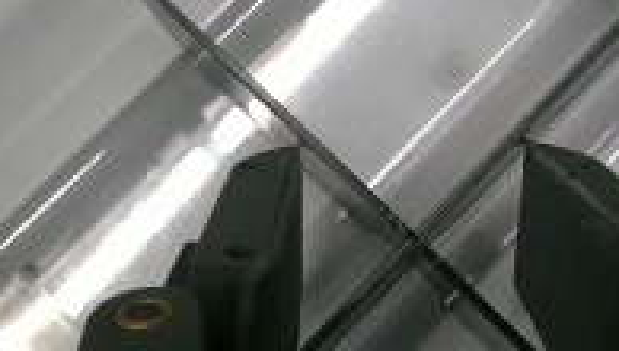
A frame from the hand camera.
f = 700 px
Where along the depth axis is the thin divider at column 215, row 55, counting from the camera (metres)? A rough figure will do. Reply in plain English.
Maybe 0.12 m.
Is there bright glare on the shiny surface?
Yes, bright streaks of glare show on it.
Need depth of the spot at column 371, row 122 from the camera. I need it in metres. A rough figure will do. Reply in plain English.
About 0.12 m from the camera.
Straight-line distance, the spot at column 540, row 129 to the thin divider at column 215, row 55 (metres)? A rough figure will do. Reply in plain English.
Approximately 0.06 m.
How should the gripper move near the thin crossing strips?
slowly, without bending them
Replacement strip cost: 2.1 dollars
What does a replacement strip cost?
2.1 dollars
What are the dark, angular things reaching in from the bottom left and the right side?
gripper fingers
